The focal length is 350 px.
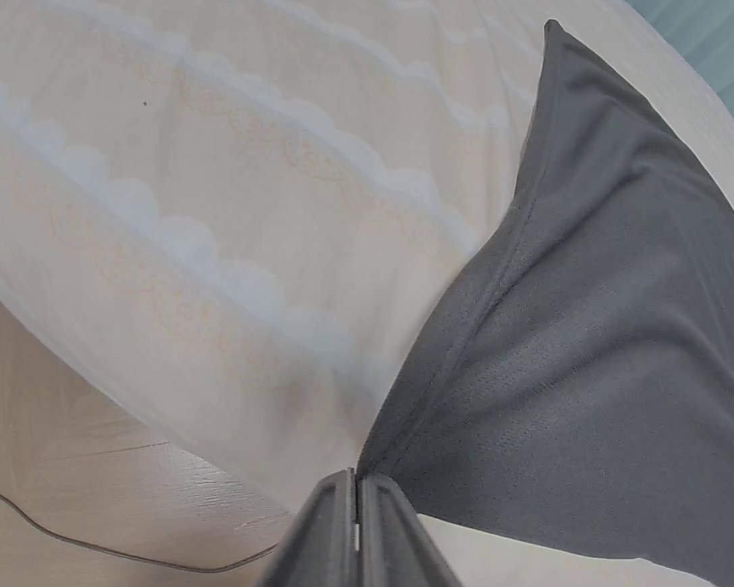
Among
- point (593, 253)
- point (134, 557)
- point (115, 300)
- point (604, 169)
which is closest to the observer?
point (115, 300)

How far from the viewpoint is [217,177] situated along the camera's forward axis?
4.87 inches

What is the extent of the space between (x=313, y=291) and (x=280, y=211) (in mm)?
34

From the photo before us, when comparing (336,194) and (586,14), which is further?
(586,14)

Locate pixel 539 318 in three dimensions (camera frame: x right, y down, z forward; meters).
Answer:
(0.078, 0.011, 0.148)

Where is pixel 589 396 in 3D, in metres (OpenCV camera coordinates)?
(0.110, 0.050, 0.151)

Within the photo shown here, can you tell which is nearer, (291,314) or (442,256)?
(291,314)

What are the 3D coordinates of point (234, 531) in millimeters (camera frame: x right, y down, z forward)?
(-185, 335, 410)

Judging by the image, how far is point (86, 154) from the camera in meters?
0.108

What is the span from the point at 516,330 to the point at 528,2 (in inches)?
16.21

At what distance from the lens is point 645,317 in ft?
0.580

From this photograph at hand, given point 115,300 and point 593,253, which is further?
point 593,253

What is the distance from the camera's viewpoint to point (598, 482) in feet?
0.472

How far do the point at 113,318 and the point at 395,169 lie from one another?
0.128 metres

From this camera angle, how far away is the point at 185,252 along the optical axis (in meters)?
0.112

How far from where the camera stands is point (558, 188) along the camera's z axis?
17.6 cm

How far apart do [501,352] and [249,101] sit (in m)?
0.154

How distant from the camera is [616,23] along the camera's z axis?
1.585ft

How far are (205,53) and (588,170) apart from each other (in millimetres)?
227

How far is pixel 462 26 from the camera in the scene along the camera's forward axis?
21.7 centimetres

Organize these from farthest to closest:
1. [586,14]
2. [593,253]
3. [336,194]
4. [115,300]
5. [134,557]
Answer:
[586,14] → [134,557] → [593,253] → [336,194] → [115,300]

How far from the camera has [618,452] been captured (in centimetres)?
15.1

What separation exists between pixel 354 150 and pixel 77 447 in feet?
1.751
